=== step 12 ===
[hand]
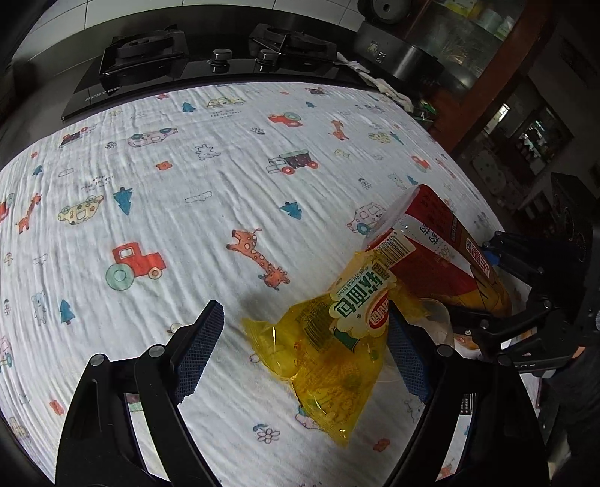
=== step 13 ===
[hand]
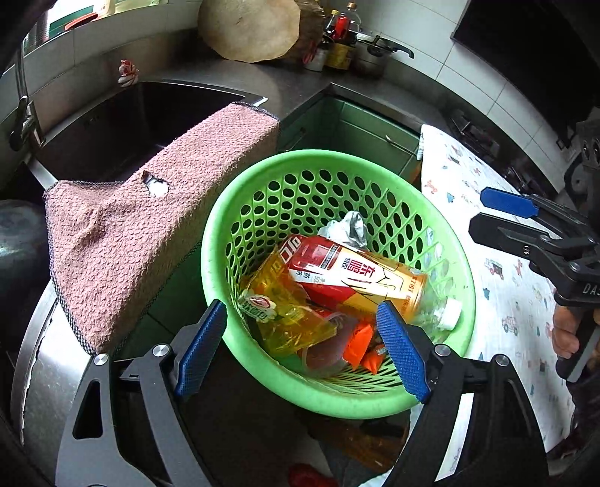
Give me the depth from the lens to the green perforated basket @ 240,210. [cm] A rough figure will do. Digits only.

21

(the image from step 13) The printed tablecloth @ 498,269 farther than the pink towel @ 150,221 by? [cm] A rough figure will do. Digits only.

7

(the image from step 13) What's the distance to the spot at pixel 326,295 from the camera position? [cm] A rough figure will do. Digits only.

23

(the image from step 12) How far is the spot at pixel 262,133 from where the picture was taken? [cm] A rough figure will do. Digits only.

23

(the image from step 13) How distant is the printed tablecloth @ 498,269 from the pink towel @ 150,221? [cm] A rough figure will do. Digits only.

45

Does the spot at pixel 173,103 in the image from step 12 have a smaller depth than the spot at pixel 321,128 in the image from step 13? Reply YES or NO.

YES

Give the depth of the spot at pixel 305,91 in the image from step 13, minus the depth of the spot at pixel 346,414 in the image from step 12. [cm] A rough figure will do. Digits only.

34

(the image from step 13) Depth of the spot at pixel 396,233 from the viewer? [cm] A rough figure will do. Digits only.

30

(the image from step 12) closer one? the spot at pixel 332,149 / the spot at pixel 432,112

spot at pixel 332,149

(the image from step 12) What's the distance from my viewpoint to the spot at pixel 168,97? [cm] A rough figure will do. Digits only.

22

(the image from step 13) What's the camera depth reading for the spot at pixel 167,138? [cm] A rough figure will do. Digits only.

48

